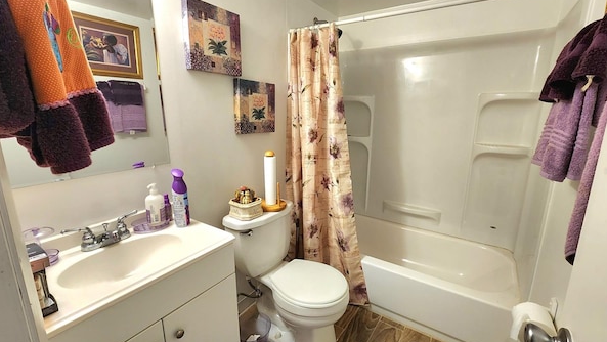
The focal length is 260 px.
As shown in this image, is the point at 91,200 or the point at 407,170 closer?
the point at 91,200

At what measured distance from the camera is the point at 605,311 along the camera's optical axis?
13.9 inches

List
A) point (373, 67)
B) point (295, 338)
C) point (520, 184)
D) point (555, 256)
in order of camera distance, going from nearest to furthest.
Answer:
point (555, 256), point (295, 338), point (520, 184), point (373, 67)

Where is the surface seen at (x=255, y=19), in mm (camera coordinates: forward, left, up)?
(1549, 281, 888)

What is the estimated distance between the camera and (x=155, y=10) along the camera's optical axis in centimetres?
113

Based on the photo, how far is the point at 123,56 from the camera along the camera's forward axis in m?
1.04

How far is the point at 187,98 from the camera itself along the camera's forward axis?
4.21 ft

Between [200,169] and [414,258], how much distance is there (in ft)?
6.20

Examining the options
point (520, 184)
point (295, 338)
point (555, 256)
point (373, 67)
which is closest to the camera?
point (555, 256)

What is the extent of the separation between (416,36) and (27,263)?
2386 millimetres

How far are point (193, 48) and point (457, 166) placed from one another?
198 cm

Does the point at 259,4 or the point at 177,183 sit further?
the point at 259,4

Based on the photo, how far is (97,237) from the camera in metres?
1.00

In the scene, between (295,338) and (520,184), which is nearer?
(295,338)

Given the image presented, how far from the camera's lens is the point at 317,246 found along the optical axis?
1.81m

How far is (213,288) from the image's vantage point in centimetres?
103

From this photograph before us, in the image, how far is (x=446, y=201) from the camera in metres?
2.12

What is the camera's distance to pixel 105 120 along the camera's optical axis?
76 cm

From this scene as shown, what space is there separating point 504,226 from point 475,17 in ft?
5.03

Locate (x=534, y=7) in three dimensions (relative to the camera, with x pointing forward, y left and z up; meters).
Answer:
(1.63, -1.47, 1.04)

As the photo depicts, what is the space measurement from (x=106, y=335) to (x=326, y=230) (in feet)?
4.51

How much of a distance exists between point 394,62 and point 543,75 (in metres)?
0.97

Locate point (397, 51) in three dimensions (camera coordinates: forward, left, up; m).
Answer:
(2.11, -0.77, 0.97)
